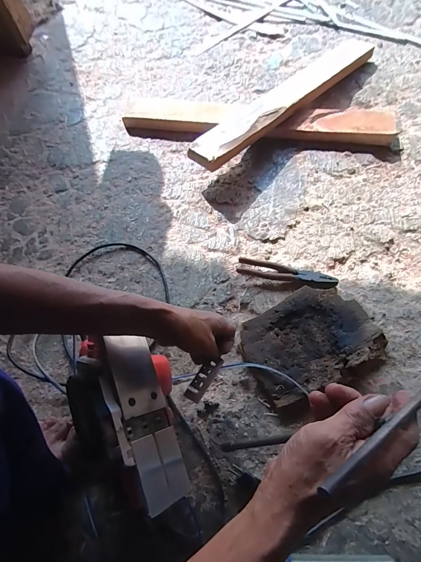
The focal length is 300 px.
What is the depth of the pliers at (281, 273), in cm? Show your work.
Edges: (240, 264), (338, 284)
Actual size across the view: about 20.2 cm
Size in the image = sqrt((338 - 240)^2 + (284 - 264)^2) = 100 px
Distance = focal length * actual size / size in the image = 300 * 20.2 / 100 = 60.6 cm
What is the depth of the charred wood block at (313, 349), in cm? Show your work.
Edges: (253, 376), (365, 310)
Actual size across the view: about 23.4 cm
Size in the image = sqrt((365 - 253)^2 + (376 - 310)^2) = 130 px
Distance = focal length * actual size / size in the image = 300 * 23.4 / 130 = 54.0 cm
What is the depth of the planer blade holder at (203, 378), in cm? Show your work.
Edges: (219, 358), (191, 401)
Actual size across the view: about 7.6 cm
Size in the image = sqrt((219 - 191)^2 + (401 - 358)^2) = 51 px
Distance = focal length * actual size / size in the image = 300 * 7.6 / 51 = 44.7 cm
